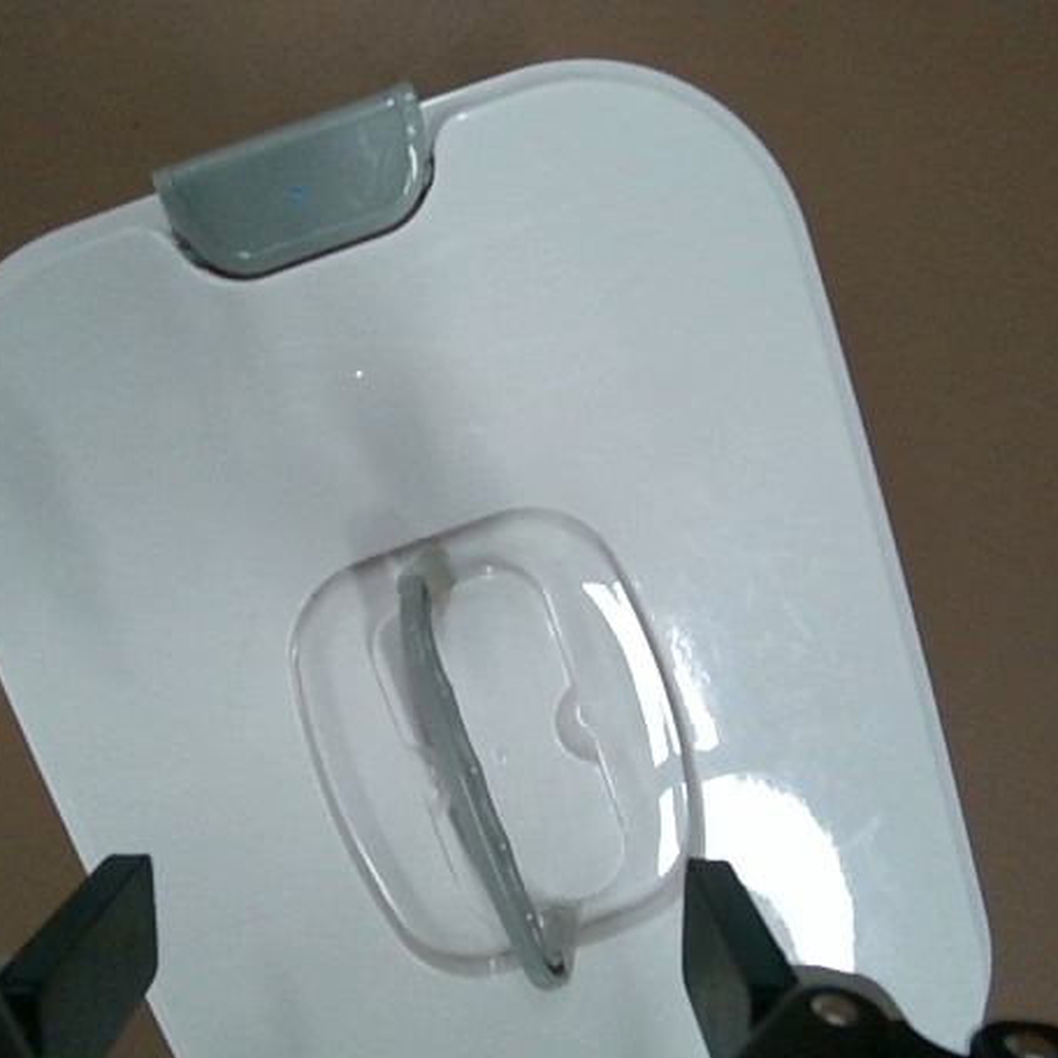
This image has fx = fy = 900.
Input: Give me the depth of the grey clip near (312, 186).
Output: ~20.8 centimeters
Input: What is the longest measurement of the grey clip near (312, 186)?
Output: ~6.2 centimeters
